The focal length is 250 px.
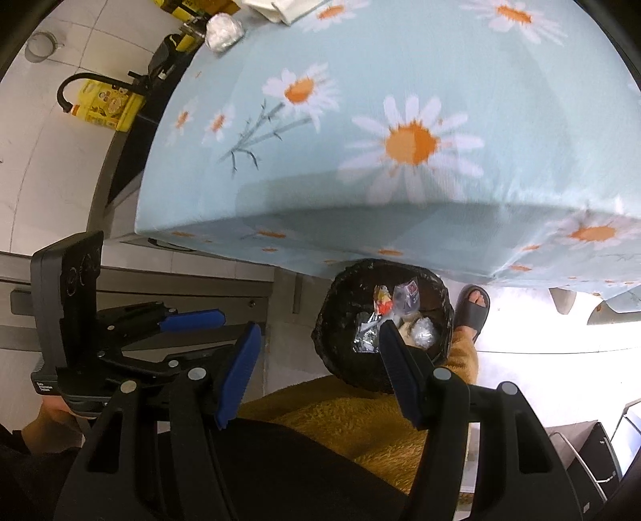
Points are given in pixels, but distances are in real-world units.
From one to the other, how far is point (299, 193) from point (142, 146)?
2.352 feet

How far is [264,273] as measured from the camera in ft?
3.843

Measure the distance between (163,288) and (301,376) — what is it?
735 millimetres

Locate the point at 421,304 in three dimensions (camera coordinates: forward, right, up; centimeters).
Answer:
(45.9, 20.8, -7.8)

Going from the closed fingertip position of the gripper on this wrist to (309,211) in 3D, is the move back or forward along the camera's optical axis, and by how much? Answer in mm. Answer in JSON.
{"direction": "back", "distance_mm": 24}

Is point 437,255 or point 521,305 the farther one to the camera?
point 521,305

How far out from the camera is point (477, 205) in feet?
0.226

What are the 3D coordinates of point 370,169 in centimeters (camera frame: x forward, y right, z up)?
(8.7, 2.0, 3.6)

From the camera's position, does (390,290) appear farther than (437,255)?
Yes

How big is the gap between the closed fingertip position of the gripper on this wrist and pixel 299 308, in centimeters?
101.6

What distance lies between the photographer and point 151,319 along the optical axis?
0.176m

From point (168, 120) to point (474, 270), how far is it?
0.410 metres

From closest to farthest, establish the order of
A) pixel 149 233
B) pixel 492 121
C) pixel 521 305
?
1. pixel 492 121
2. pixel 149 233
3. pixel 521 305

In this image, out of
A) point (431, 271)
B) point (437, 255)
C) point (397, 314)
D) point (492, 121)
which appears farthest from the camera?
point (397, 314)

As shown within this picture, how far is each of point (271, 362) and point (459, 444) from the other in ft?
4.123

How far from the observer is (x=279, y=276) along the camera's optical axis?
3.964ft

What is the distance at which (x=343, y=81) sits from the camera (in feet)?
0.320

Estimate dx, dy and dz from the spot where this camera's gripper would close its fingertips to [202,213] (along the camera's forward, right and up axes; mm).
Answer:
(16, -76, 71)

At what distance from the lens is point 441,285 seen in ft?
1.214

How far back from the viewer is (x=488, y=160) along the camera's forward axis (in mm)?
63

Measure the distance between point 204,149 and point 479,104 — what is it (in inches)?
6.98

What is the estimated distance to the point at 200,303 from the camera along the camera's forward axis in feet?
2.862

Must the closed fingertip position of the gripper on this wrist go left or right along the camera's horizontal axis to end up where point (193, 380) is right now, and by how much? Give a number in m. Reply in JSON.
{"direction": "left", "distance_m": 0.044}

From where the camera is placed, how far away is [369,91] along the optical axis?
0.089 meters

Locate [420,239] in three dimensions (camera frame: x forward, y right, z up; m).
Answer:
(0.134, 0.059, 0.015)

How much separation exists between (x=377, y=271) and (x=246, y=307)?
0.807 m

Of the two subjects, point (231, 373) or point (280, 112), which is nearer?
point (231, 373)
